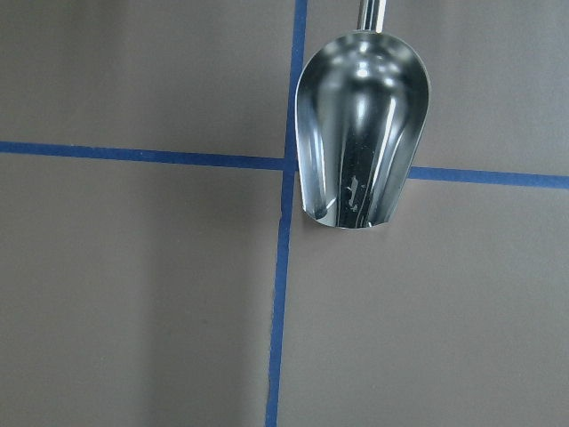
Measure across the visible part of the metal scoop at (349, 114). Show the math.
Actual size: about 9.9 cm
Edge pixels: (294, 114), (426, 114)
Apparent size = 426 - 294 = 132 px
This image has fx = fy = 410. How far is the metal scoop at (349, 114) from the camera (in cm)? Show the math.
Depth = focal length * actual size / apparent size = 410 * 9.9 / 132 = 30.8 cm
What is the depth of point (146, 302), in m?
0.357
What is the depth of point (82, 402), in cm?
36.4
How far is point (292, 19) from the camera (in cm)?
34.1
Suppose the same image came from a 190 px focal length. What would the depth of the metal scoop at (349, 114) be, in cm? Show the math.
Depth = focal length * actual size / apparent size = 190 * 9.9 / 132 = 14.2 cm
